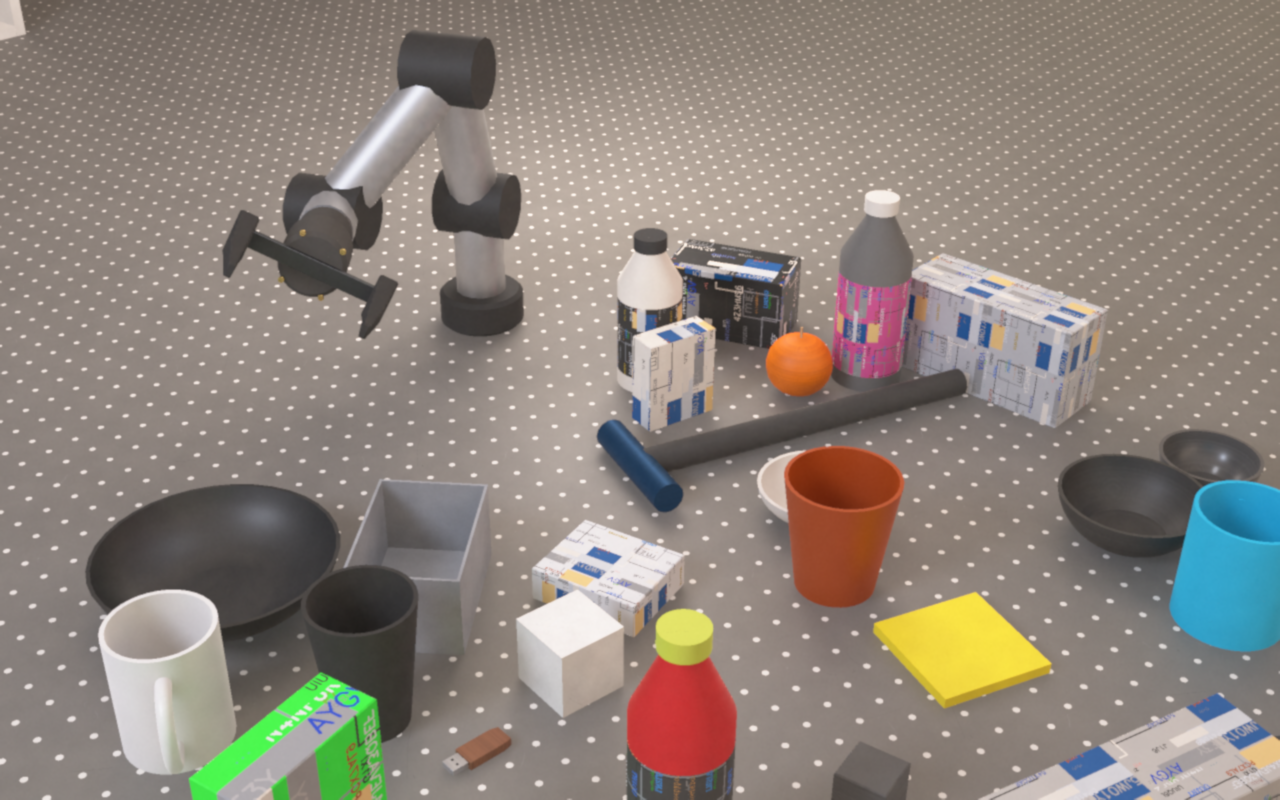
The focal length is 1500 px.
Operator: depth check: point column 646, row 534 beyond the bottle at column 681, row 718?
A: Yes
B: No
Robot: A: Yes
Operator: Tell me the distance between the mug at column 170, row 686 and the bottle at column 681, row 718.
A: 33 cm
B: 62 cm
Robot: A: 33 cm
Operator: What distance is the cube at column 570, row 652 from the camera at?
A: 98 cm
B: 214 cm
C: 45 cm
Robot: A: 98 cm
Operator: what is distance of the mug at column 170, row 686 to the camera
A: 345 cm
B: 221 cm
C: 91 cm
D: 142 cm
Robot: C: 91 cm
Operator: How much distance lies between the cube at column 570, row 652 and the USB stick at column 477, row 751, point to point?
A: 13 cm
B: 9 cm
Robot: B: 9 cm
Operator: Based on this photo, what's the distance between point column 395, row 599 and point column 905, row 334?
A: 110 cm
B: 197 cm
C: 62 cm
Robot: C: 62 cm
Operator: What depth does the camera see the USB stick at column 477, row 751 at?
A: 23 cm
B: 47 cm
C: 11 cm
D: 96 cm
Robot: D: 96 cm
